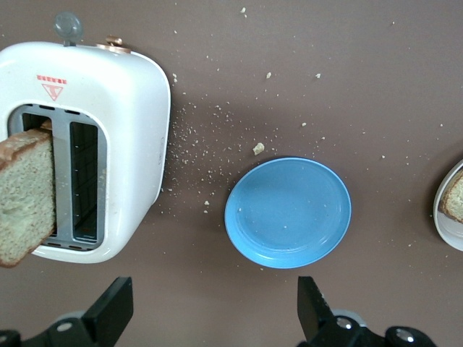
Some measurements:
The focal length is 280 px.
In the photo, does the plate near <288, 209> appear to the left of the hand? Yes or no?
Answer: No
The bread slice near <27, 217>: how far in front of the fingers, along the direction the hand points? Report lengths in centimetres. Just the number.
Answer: 8.6
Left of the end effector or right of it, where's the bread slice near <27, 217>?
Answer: left
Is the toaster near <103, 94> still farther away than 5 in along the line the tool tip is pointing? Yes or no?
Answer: No
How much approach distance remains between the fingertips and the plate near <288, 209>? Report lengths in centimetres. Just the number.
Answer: 29.0
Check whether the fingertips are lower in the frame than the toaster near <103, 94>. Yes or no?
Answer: Yes
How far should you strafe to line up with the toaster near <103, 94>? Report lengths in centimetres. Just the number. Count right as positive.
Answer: -10.1
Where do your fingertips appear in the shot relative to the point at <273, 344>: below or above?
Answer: Above
